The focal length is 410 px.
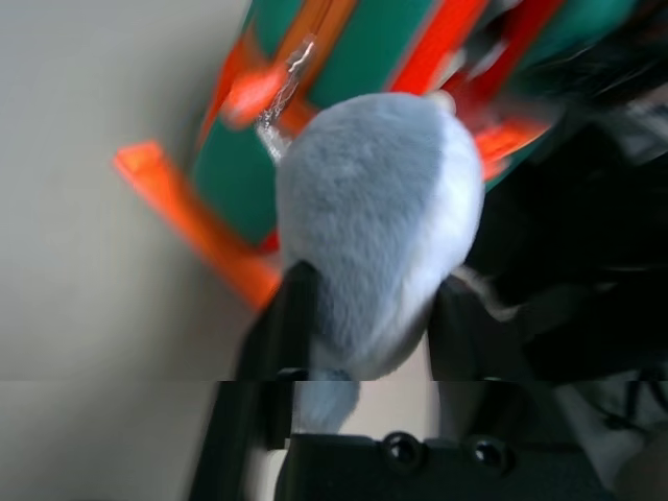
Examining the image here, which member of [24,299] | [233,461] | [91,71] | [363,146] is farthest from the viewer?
[91,71]

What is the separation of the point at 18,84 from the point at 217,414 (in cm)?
32.1

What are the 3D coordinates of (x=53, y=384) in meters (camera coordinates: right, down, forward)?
(-0.138, 0.065, 0.202)

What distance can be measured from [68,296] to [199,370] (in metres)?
0.082

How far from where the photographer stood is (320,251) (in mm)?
115

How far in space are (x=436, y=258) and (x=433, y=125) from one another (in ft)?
0.126

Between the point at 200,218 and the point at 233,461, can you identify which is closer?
the point at 233,461

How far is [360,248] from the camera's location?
0.361 ft

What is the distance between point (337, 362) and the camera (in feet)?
0.363

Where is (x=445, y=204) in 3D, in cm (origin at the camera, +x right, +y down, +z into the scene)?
(2.9, -1.3, 10.8)

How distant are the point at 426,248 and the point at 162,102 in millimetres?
302

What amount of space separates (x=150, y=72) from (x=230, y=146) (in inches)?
7.15

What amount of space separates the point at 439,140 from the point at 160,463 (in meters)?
0.200

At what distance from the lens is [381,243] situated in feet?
0.355

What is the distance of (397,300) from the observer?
0.106m

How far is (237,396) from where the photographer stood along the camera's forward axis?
76mm

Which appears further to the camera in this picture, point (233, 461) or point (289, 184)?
point (289, 184)

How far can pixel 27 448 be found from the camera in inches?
7.30

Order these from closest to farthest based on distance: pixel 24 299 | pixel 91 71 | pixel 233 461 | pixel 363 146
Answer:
pixel 233 461 → pixel 363 146 → pixel 24 299 → pixel 91 71

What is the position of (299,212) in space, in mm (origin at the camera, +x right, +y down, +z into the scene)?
(-10, -12, 122)

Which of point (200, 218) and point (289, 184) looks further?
point (200, 218)

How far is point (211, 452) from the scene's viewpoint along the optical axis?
67 millimetres

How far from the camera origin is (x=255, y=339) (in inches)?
3.54
